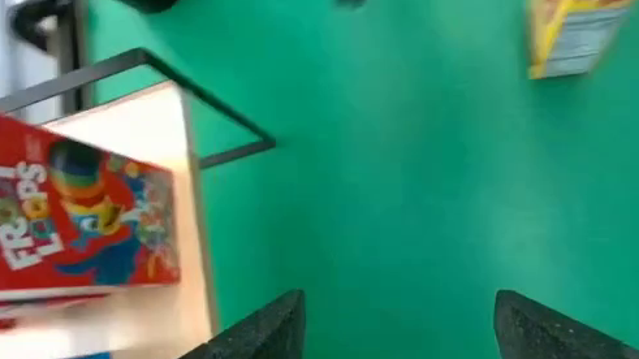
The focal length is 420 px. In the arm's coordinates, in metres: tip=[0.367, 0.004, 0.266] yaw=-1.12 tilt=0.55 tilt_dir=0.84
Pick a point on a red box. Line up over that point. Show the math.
Red box: pixel (60, 208)
Going straight down, the gripper lands at: (445, 302)
Offset right in the image ~ -0.158 m
Offset up in the image ~ 0.042 m
Image right, in the arm's axes = (cos(yaw), sin(yaw)) = (cos(-1.12), sin(-1.12)) = (0.436, -0.900)
Image up, in the arm's axes = (-sin(yaw), cos(yaw)) = (0.900, 0.436)
Move = offset right * image right + offset up * image up = -0.158 * (0.436, -0.900) + 0.042 * (0.900, 0.436) = (-0.031, 0.161) m
Target = tip + move = (0.367, 0.004) + (-0.031, 0.161) = (0.336, 0.165) m
Distance to move = sqrt((-0.031)**2 + 0.161**2) = 0.164 m
Already lined up (within 0.02 m)? 0.164 >= 0.02, so no
